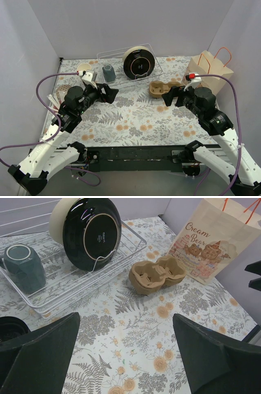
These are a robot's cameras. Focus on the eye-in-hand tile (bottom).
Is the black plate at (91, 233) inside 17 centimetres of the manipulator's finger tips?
No
